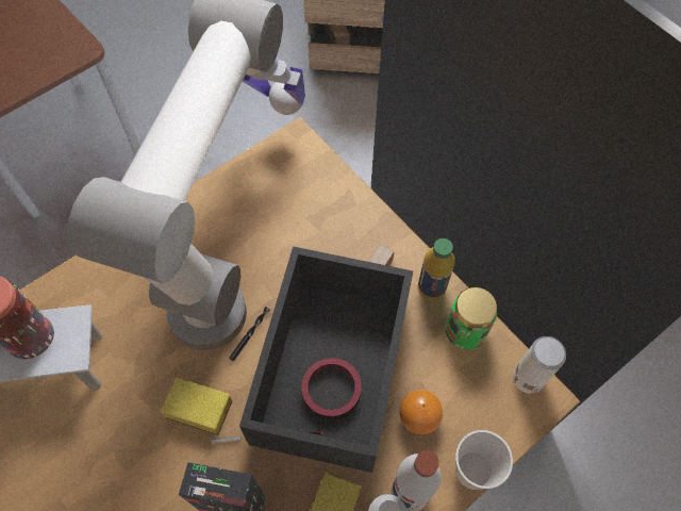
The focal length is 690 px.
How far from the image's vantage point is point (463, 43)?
120.5 centimetres

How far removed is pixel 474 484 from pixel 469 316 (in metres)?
0.253

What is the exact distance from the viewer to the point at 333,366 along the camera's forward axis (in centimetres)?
114.5

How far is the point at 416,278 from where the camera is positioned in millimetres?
1235

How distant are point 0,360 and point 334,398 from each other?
50.9 cm

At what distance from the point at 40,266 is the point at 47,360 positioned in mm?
1199

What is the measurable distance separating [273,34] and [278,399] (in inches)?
22.48

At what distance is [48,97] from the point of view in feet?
8.058

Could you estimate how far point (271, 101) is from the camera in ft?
4.124

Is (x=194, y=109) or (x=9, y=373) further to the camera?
(x=9, y=373)

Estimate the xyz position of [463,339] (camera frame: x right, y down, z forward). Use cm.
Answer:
(20.3, 13.8, 113.0)

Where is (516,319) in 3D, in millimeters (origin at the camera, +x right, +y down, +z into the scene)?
(426, 156, 1651)

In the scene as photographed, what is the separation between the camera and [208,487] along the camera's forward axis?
0.893 meters

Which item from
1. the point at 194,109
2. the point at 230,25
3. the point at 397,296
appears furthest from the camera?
the point at 397,296

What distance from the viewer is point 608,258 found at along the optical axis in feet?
4.006

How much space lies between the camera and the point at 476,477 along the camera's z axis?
3.511ft
